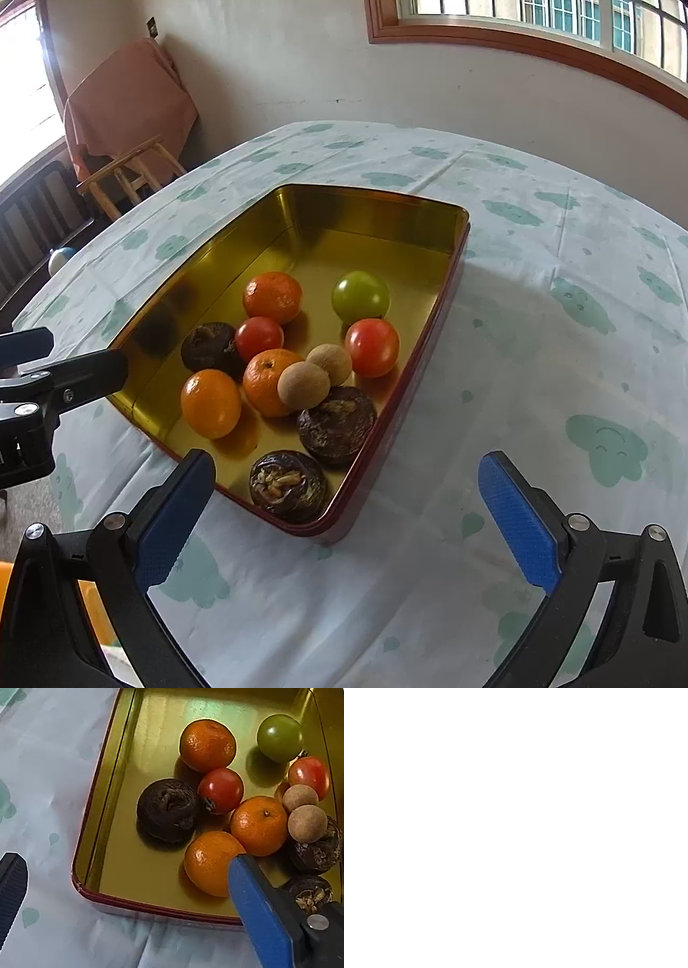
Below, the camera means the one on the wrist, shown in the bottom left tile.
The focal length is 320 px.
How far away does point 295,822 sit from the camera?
180 mm

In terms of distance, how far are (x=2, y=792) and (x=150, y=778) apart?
111mm

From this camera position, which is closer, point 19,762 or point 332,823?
point 332,823

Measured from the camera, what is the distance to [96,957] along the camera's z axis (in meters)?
0.176

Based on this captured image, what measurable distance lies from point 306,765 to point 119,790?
134 millimetres

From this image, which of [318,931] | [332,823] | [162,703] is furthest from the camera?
[162,703]

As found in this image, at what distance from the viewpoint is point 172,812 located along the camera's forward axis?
0.625 feet

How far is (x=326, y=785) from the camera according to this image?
0.210 metres

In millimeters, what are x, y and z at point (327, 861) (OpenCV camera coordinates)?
(102, 25, 191)

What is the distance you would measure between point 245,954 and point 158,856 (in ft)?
0.277

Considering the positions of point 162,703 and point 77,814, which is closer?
point 77,814

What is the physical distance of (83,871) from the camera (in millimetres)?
168

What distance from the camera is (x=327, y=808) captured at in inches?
9.01

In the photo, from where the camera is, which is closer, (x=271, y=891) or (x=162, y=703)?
(x=271, y=891)

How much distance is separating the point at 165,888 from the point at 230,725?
14.4 centimetres

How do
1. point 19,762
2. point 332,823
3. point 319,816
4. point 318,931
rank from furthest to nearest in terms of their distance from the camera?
point 19,762 > point 332,823 > point 319,816 > point 318,931

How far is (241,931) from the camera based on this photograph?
190 mm

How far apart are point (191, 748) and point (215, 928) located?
0.383 ft

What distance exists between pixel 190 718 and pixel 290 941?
214 millimetres

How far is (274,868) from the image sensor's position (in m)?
0.208

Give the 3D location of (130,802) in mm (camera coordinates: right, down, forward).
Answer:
(-29, -17, 217)

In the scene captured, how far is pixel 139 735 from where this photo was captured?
240 mm

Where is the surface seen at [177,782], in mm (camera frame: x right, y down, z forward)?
(4, -29, 202)
